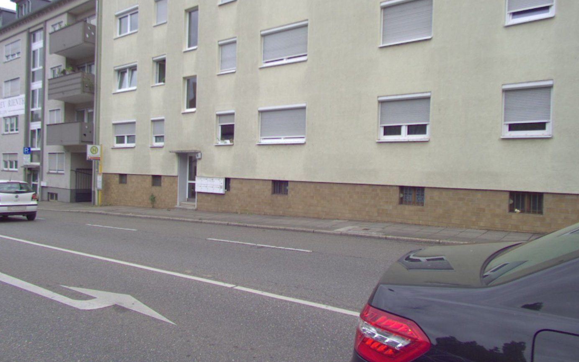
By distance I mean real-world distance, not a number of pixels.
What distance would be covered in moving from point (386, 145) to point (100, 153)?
16.0 meters

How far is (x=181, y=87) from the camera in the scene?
18.8 m

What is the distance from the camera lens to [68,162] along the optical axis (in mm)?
25018

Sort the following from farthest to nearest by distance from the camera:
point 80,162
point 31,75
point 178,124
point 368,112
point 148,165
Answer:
point 31,75 → point 80,162 → point 148,165 → point 178,124 → point 368,112

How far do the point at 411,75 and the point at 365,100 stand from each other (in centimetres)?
158

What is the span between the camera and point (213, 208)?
1755 cm

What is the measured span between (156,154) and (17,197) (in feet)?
24.2

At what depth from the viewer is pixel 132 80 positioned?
71.2ft

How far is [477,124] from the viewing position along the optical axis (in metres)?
11.7

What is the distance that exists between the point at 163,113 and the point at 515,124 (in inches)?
572

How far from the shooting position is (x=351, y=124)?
45.4ft

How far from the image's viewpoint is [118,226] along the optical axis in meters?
13.5

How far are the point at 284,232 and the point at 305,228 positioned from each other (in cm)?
75

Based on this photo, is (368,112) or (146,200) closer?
(368,112)

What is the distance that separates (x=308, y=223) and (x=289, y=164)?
2486 mm

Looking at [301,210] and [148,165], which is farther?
[148,165]

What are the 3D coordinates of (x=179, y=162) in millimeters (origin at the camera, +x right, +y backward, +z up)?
(-5074, -18907, 837)

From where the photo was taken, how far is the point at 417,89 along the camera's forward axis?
1263 centimetres

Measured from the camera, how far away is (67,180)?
82.1ft

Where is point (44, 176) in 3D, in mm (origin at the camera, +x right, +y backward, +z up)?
(-16330, -26885, 263)

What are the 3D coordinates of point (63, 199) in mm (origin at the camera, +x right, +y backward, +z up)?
(-14247, -25466, -1152)

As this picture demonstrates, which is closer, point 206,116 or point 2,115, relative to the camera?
point 206,116

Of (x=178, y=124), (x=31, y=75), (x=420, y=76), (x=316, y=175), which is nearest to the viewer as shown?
(x=420, y=76)
